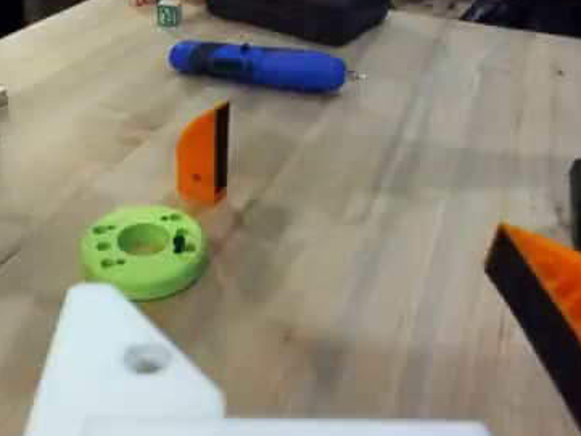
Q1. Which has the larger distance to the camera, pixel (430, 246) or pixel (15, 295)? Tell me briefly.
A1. Out of pixel (430, 246) and pixel (15, 295), the one further from the camera is pixel (430, 246).

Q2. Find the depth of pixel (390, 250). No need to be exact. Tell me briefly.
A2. The distance from the camera to pixel (390, 250) is 18in.

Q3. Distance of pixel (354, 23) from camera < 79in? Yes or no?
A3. yes

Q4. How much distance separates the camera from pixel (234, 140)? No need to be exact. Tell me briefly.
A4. Seen from the camera, pixel (234, 140) lies at a depth of 23in.

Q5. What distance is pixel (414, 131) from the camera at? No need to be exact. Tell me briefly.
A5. The camera is separated from pixel (414, 131) by 24in.

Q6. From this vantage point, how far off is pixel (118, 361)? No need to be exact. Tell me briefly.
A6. Seen from the camera, pixel (118, 361) lies at a depth of 5in.

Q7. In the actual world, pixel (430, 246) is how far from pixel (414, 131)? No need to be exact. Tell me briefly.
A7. The estimated distance from pixel (414, 131) to pixel (430, 246) is 7in.

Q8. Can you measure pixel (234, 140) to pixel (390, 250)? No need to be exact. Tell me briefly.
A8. A string stretched from pixel (234, 140) to pixel (390, 250) would measure 8in.

